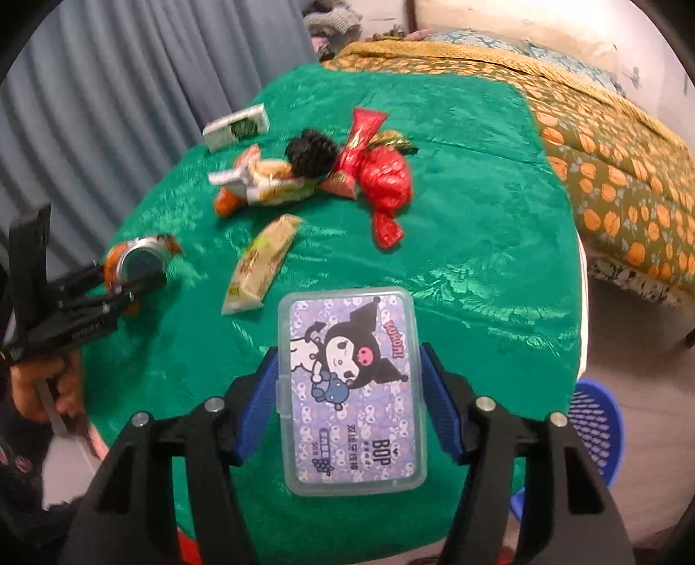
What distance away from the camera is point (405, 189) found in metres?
0.218

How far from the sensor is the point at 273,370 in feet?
0.317

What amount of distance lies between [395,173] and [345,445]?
22.0cm

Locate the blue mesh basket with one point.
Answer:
(595, 430)

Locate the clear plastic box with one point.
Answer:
(349, 386)

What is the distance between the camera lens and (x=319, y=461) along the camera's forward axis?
0.085 metres

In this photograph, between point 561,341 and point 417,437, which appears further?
point 561,341

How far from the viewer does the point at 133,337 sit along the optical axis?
0.207 m

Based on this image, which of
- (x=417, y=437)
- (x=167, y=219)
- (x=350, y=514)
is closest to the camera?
(x=417, y=437)

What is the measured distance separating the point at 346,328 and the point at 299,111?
0.526 meters

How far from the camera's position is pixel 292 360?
0.332 ft

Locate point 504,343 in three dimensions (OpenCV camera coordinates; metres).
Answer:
(0.103, 0.036, 0.150)

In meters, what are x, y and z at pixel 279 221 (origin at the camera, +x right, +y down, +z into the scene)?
(-0.055, -0.055, 0.212)

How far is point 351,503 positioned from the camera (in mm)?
116

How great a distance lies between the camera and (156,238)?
182 mm

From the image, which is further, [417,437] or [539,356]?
[539,356]

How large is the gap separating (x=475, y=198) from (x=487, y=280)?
10.1 cm

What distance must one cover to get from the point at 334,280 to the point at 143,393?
0.650ft

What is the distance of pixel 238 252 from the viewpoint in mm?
240
